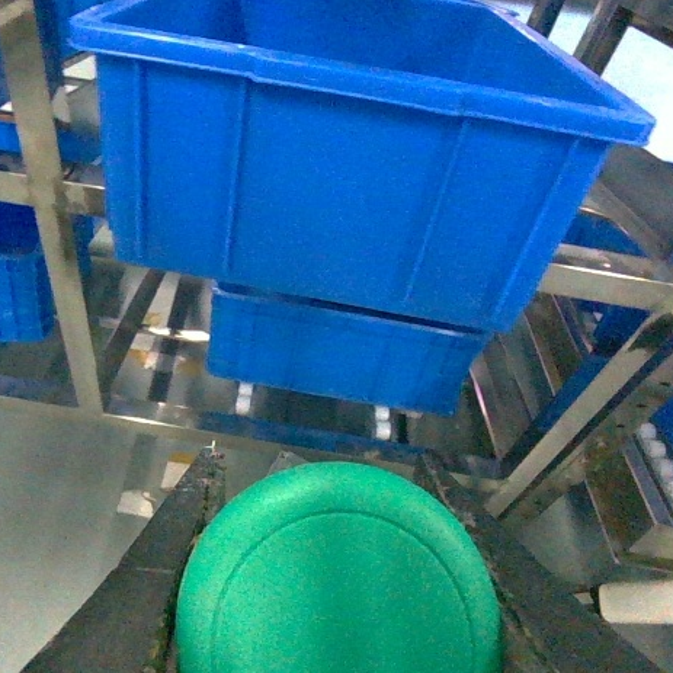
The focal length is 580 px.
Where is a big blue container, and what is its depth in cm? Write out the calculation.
Location: (300, 345)
Opposite edges: (211, 328), (466, 375)
Size in pixels = sqrt((466 - 211)^2 + (375 - 328)^2) = 259 px
Real size ≈ 39.7 cm
Depth = focal length * real size / size in pixels = 580 * 39.7 / 259 = 88.9 cm
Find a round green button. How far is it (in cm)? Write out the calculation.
Location: (335, 567)
Opposite edges: (186, 567), (484, 567)
Size in pixels = 484 - 186 = 298 px
Real size ≈ 3.5 cm
Depth = focal length * real size / size in pixels = 580 * 3.5 / 298 = 6.8 cm
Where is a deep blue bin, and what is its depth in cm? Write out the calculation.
Location: (371, 143)
Opposite edges: (101, 92), (590, 182)
Size in pixels = sqrt((590 - 101)^2 + (182 - 92)^2) = 497 px
Real size ≈ 31.2 cm
Depth = focal length * real size / size in pixels = 580 * 31.2 / 497 = 36.4 cm
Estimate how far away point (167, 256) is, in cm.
43.5
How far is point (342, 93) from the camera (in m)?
0.339
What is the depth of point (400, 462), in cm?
85.8
